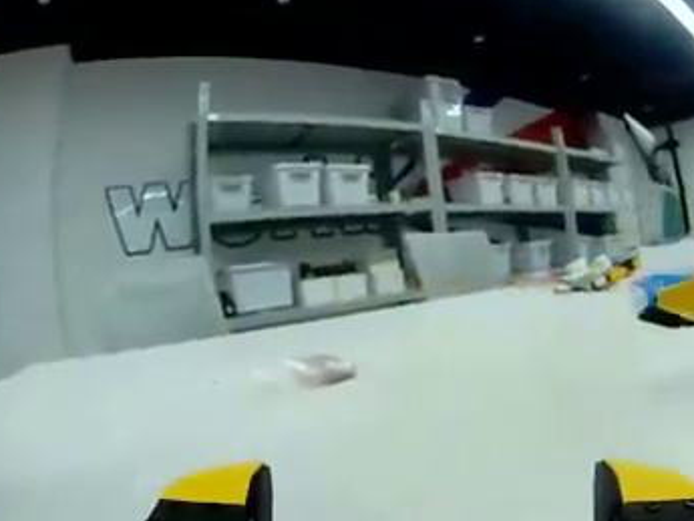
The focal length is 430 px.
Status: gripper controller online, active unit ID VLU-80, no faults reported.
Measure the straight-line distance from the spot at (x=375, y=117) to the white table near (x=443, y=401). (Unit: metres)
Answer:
3.2 m
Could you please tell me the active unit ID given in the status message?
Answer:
The active unit ID is VLU-80.
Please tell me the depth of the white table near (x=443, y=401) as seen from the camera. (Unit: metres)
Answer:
0.4 m
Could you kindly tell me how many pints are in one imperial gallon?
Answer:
Eight pints
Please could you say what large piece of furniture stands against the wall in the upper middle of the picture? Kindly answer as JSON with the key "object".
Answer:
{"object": "shelving unit"}
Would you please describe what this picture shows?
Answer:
A slightly blurry wide-angle view across a tabletop with a small item lying on it, parts of a gripper at the edge of the frame, and metal shelves of storage bins against the wall behind.
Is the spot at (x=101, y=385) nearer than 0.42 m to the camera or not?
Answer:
No
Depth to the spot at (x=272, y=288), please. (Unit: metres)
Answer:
2.5 m
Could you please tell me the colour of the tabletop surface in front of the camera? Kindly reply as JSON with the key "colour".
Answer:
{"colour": "white"}
